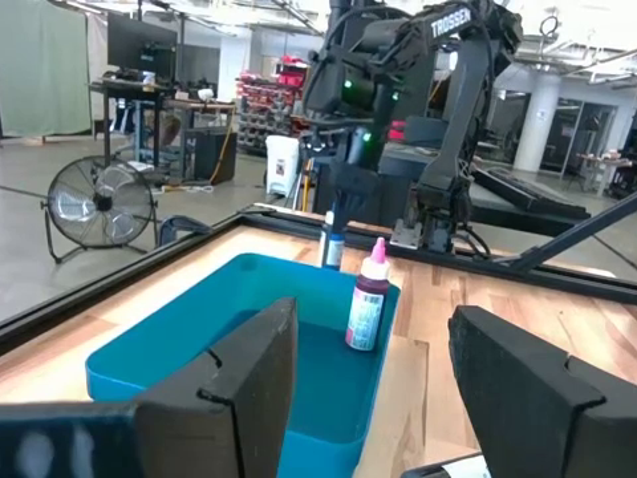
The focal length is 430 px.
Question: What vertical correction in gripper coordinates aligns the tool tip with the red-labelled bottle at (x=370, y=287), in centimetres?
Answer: down 12.5

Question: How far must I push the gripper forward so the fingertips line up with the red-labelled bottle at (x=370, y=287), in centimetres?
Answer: 27.8

